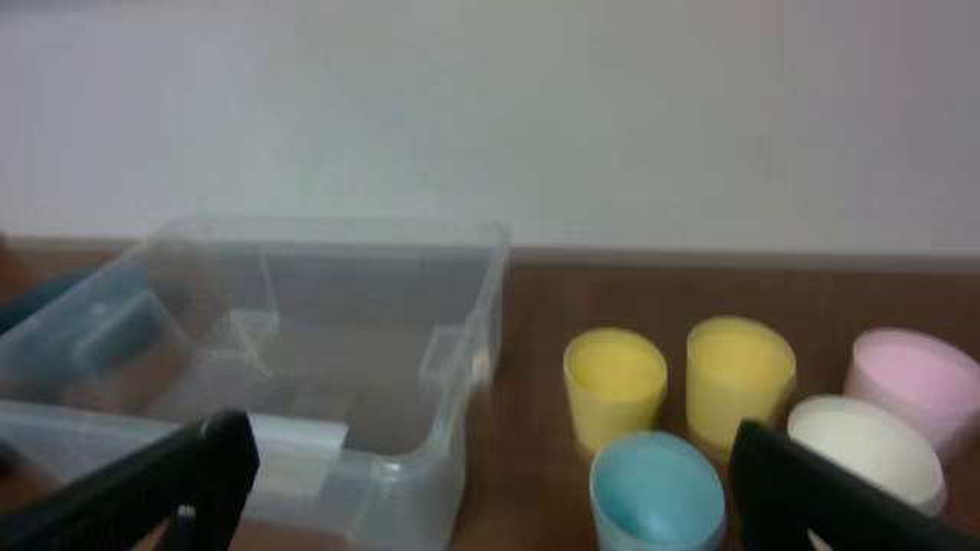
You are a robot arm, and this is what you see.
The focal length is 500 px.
Prompt: Do you know how far the fingertips are from the yellow cup at pixel 740,354 in centimetres?
Response: 36.9 cm

Prompt: Do you know how far the fingertips are from the pink cup at pixel 913,375 in centimetres?
Response: 42.2 cm

